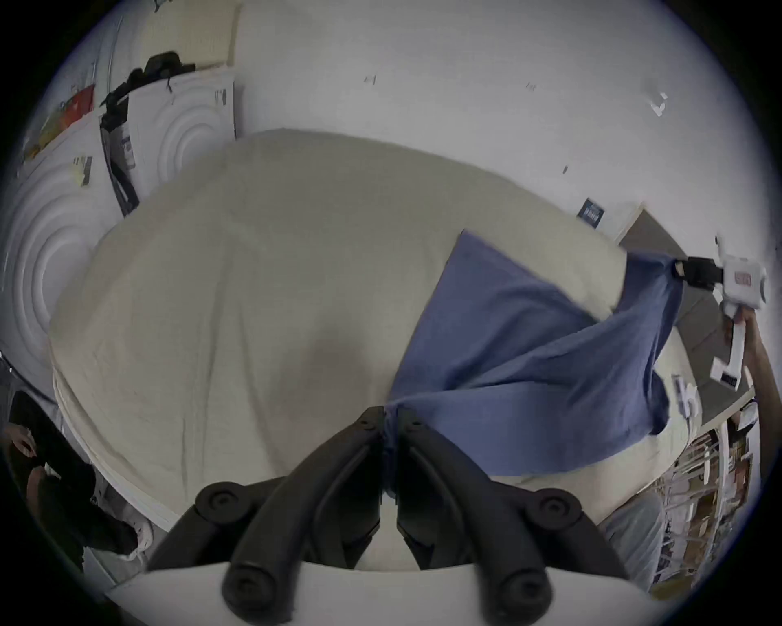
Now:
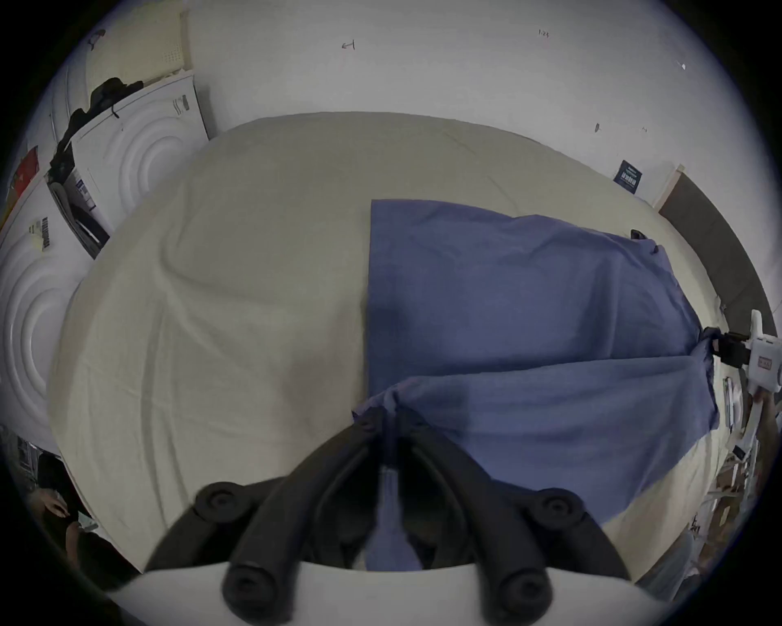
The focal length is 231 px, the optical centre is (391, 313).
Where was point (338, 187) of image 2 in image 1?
[361, 199]
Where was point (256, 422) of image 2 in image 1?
[318, 301]
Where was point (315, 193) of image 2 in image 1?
[347, 200]
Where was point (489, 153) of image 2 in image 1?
[463, 189]
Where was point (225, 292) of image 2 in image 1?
[294, 241]
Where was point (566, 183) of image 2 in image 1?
[520, 214]
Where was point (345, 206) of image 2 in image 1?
[366, 210]
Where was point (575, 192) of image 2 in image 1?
[526, 221]
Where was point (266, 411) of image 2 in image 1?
[325, 296]
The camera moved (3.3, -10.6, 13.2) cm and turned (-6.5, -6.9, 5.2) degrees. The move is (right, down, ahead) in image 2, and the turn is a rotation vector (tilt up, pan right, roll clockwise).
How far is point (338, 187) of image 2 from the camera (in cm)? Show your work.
In image 1: (361, 199)
Lens distortion: too large to triangulate
Estimated depth ≈ 25.1 cm
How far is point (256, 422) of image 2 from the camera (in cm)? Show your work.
In image 1: (318, 301)
Lens distortion: too large to triangulate
Estimated depth ≈ 12.0 cm
